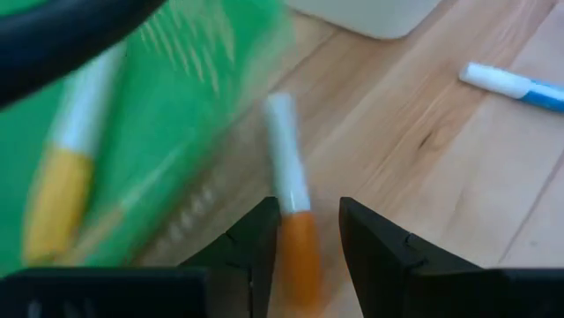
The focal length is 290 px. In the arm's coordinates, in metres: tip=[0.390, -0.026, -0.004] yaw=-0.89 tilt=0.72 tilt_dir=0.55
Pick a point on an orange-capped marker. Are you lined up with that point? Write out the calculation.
Orange-capped marker: at (295, 221)
Spot straight below the gripper: (310, 211)
Gap right in the picture ≈ -0.007 m
Gap up in the picture ≈ -0.004 m
Picture right, in the arm's axes = (cos(yaw), sin(yaw)) = (cos(-0.89), sin(-0.89)) = (0.629, -0.777)
Picture up, in the arm's axes = (-sin(yaw), cos(yaw)) = (0.777, 0.629)
Move = gap right × picture right + gap up × picture up = -0.007 × (0.629, -0.777) + (-0.004) × (0.777, 0.629) = (-0.008, 0.003) m
Target = tip + move = (0.390, -0.026) + (-0.008, 0.003) = (0.382, -0.023) m
Distance to move = √((-0.008)² + 0.003²) = 0.009 m
Lined up (within 0.02 m)? 0.009 < 0.02, so yes
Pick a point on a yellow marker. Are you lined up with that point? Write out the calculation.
Yellow marker: at (61, 185)
Spot straight below the gripper: (310, 211)
Gap right in the picture ≈ -0.093 m
Gap up in the picture ≈ 0.008 m
Picture right, in the arm's axes = (cos(yaw), sin(yaw)) = (cos(-0.89), sin(-0.89)) = (0.629, -0.777)
Picture up, in the arm's axes = (-sin(yaw), cos(yaw)) = (0.777, 0.629)
Move = gap right × picture right + gap up × picture up = -0.093 × (0.629, -0.777) + 0.008 × (0.777, 0.629) = (-0.052, 0.077) m
Target = tip + move = (0.390, -0.026) + (-0.052, 0.077) = (0.338, 0.051) m
Distance to move = √((-0.052)² + 0.077²) = 0.093 m
Lined up (within 0.02 m)? 0.093 ≥ 0.02, so no
